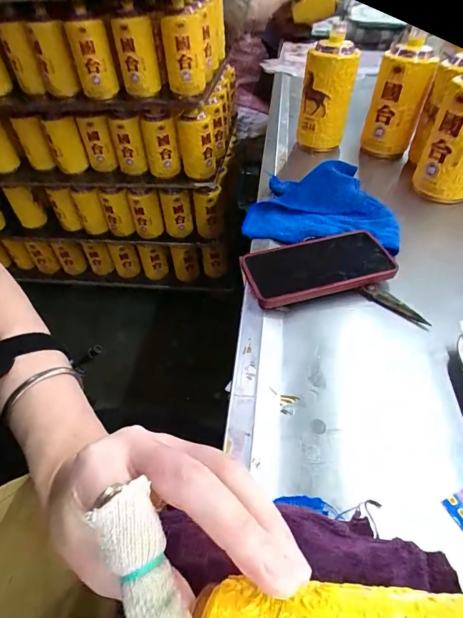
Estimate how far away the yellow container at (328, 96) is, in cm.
64.6
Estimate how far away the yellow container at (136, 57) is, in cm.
80.1
